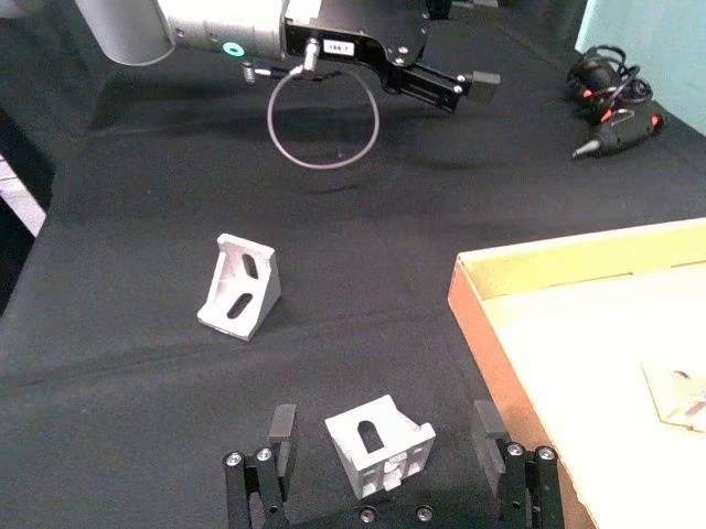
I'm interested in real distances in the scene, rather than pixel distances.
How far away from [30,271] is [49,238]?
0.105 ft

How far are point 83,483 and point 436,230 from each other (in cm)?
25.6

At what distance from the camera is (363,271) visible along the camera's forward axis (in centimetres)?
29.1

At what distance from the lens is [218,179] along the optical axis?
0.358 metres

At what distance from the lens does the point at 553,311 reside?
271mm

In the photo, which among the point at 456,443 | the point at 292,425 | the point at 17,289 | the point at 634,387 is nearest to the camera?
the point at 292,425

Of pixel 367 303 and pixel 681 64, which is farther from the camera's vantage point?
pixel 681 64

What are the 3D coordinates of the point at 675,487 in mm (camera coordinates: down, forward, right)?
(104, 202, 151)

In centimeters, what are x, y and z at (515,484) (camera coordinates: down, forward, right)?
(6.3, 12.3, 4.7)

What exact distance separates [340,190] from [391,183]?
43 mm

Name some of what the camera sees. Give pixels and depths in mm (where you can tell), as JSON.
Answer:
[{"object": "silver angle iron", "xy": [381, 444]}, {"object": "box", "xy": [574, 263], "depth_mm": 272}]

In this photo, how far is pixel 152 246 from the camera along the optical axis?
0.304 metres

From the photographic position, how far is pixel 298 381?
234 mm

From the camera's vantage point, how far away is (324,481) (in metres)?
0.200

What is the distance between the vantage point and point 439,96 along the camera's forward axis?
29.0 cm

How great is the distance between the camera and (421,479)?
20.1 cm

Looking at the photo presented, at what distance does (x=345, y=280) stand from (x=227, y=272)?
75 millimetres

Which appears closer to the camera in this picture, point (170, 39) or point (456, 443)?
point (456, 443)
